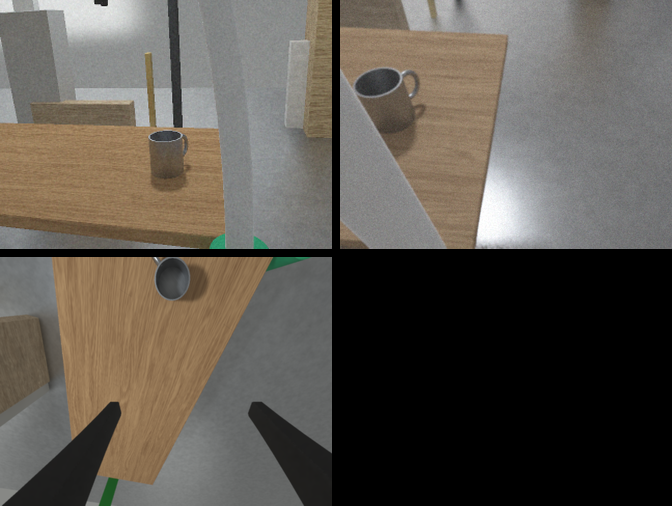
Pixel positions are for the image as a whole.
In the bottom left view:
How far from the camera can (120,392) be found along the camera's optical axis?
1.923 ft

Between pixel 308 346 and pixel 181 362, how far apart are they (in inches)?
55.63

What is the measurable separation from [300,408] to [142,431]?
1.875 m

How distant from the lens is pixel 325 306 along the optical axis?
104.4 centimetres

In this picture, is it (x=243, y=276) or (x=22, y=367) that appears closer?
(x=243, y=276)

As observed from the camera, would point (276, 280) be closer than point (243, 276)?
No

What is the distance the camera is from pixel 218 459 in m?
2.132

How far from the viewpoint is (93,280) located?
15.23 inches

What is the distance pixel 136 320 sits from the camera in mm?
438

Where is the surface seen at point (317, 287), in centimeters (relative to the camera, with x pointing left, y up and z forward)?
(-110.2, 68.4, 98.5)

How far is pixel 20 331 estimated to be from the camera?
40.96 inches

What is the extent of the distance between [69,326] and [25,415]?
83.67 inches

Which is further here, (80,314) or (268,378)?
(268,378)

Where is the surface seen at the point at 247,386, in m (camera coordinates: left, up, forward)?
(-0.866, -0.058, 1.437)

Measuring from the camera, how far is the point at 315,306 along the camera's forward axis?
1.044 m

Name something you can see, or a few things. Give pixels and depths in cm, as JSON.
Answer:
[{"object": "mug", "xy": [172, 277], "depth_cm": 37.5}]

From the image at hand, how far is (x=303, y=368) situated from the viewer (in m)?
1.310

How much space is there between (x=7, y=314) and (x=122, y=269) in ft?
4.853
